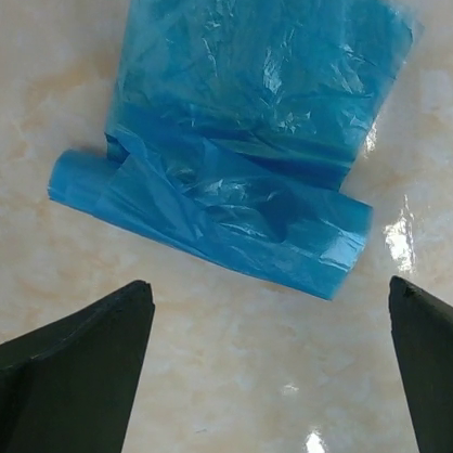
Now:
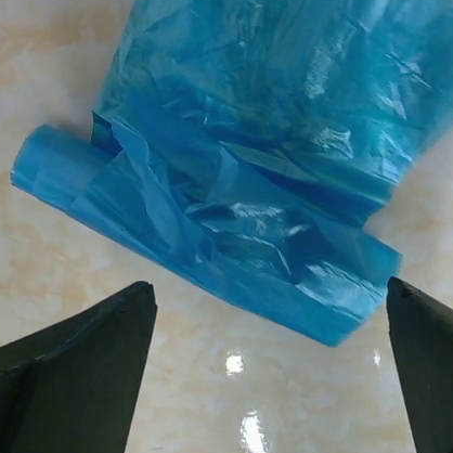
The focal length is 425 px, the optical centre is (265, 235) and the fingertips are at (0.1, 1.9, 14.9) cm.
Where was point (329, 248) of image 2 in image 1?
[305, 207]
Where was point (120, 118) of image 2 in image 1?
[120, 126]
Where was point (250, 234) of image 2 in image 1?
[236, 203]
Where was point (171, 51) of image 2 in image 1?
[157, 74]
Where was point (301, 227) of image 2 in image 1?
[277, 192]
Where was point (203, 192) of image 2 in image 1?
[193, 175]
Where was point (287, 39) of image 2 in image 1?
[244, 46]
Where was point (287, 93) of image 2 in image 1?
[253, 89]
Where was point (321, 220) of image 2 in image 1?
[294, 186]
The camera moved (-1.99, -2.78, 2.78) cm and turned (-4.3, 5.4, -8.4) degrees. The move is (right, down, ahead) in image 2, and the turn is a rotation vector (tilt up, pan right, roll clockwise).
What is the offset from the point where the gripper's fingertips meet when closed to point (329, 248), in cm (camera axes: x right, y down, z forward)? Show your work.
Same point in image 1: (305, 207)
Lens distortion: small
With the camera's turn undone = (305, 207) rotated by (4.3, -5.4, 8.4) degrees = (271, 178)
Shift in y = 178 − 248 = -70 px
Pixels from centre = 178 − 235 = -57 px
Depth = (focal length × move down − pixels from centre × move ahead) / shift = (425 × (-2.78) − (-57) × 2.78) / (-70) = (-1181.5 − (-158.46)) / (-70) = -1023.04 / (-70) = 14.6 cm
Right of the camera = (x − centre x) × depth / focal length = (329 − 265) × 14.6 / 425 = 2.2 cm
Down from the camera = (y − centre y) × depth / focal length = (248 − 235) × 14.6 / 425 = 0.4 cm
Offset = (right, down, depth) − fingertips = (2.2, 0.4, 14.6) − (0.1, 1.9, 14.9) = (2.1, -1.5, -0.3) cm
Would the fingertips close on that exact spot? maybe
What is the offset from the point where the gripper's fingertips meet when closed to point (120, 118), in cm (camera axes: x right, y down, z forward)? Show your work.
Same point in image 1: (120, 126)
Lens distortion: small
With the camera's turn undone = (120, 126) rotated by (4.3, -5.4, 8.4) degrees = (91, 62)
Shift in y = 62 − 118 = -56 px
Pixels from centre = 62 − 235 = -173 px
Depth = (focal length × move down − pixels from centre × move ahead) / shift = (425 × (-2.78) − (-173) × 2.78) / (-56) = (-1181.5 − (-480.94)) / (-56) = -700.56 / (-56) = 12.5 cm
Right of the camera = (x − centre x) × depth / focal length = (120 − 265) × 12.5 / 425 = -4.3 cm
Down from the camera = (y − centre y) × depth / focal length = (118 − 235) × 12.5 / 425 = -3.4 cm
Offset = (right, down, depth) − fingertips = (-4.3, -3.4, 12.5) − (0.1, 1.9, 14.9) = (-4.4, -5.3, -2.4) cm
Would the fingertips close on that exact spot? no
